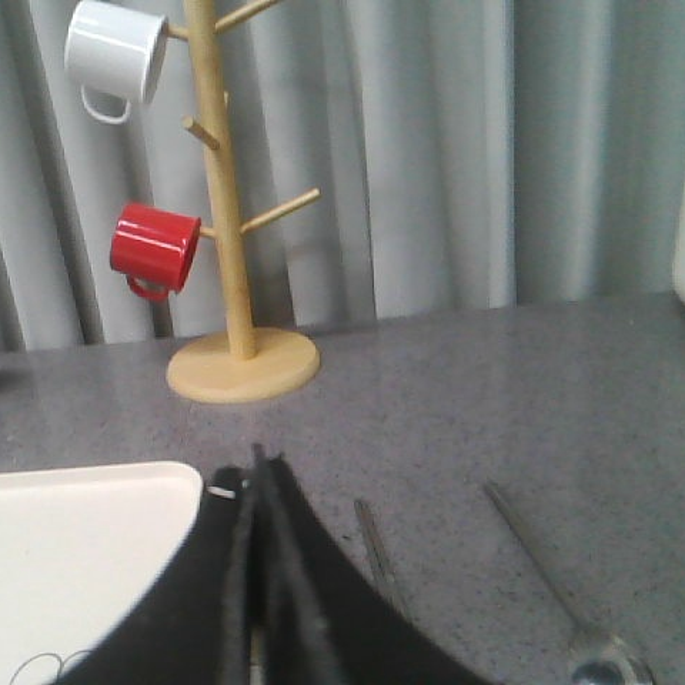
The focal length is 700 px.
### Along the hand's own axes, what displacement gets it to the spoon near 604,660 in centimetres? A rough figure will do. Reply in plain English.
I'd say 17 cm to the right, 19 cm down and 16 cm forward.

